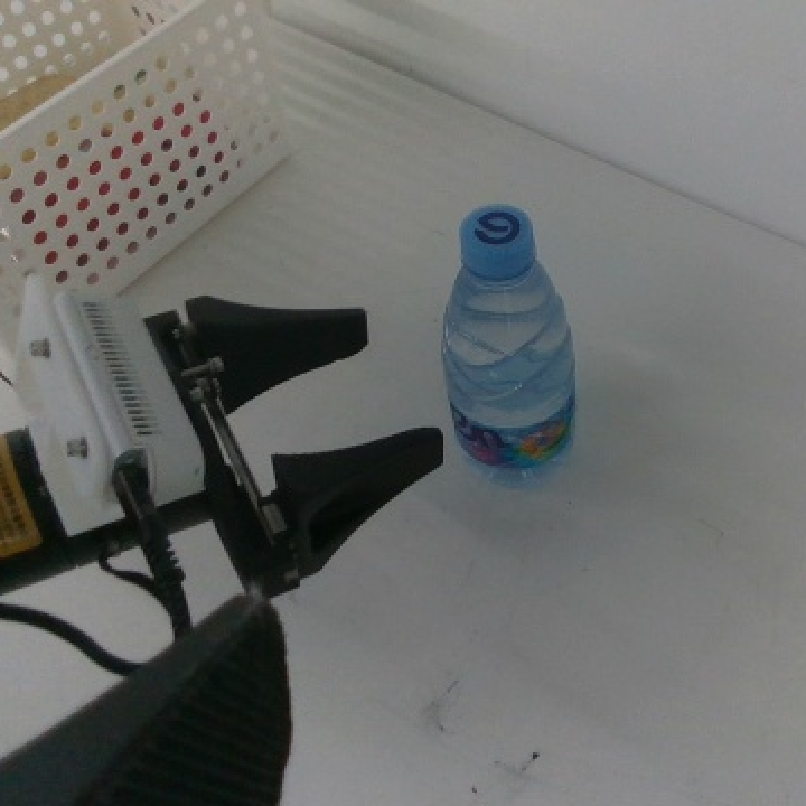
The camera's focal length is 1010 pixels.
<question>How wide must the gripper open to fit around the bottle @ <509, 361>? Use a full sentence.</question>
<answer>The bottle @ <509, 361> has a width of 0.060 metres.</answer>
